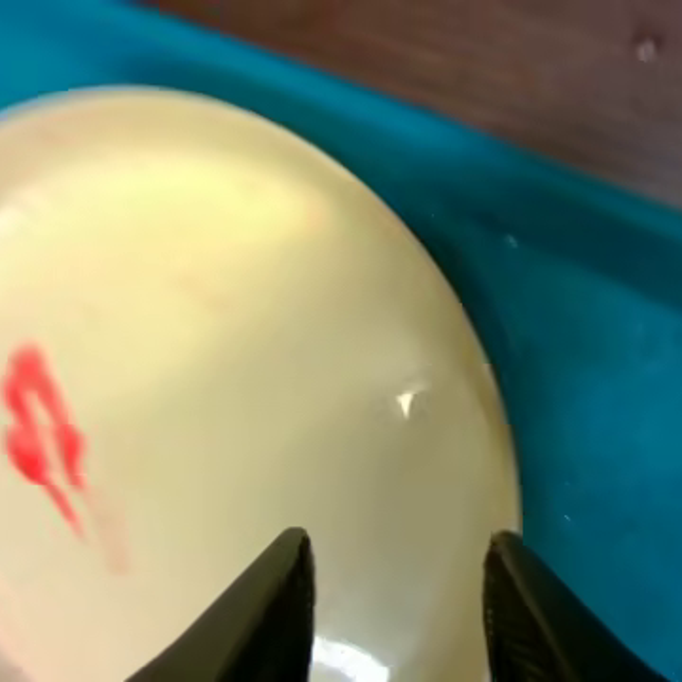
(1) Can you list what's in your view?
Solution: I can see a pale round plate-like object with a red mark, a blue surface under it, a brown surface in the corner, and my two dark gripper fingers.
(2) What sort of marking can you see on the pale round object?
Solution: A smeared red looping mark
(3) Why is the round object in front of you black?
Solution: It isn't black; it is a pale cream or yellowish colour.
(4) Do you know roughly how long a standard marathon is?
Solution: A standard marathon is about 42.2 kilometres long.
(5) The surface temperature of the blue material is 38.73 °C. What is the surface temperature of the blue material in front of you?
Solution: The surface temperature of the blue material is 38.73 °C.
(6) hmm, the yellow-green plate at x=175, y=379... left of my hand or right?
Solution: The yellow-green plate at x=175, y=379 is positioned to the gripper's left.
